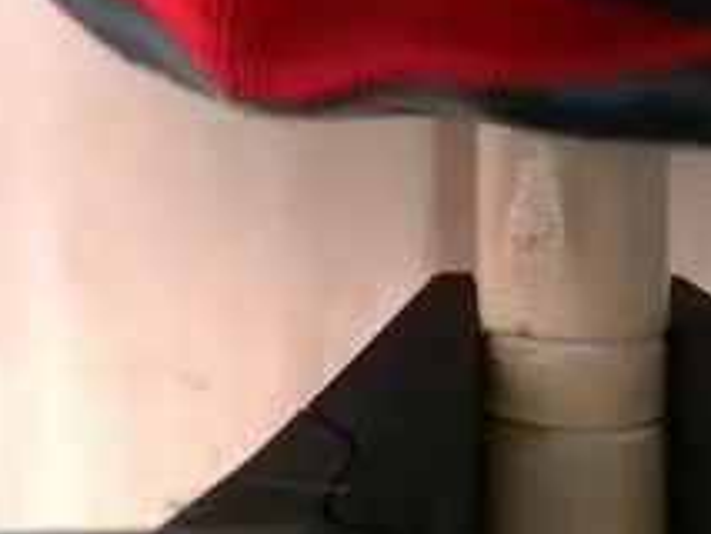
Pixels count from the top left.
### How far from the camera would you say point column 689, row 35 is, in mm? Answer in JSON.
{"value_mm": 59}

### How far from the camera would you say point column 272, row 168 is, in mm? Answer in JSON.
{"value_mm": 120}

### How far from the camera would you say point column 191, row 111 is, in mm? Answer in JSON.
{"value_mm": 119}

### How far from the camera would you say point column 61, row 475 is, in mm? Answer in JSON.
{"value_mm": 135}

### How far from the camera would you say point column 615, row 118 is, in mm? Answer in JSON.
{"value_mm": 64}

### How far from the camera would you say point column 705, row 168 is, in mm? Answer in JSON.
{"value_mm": 117}

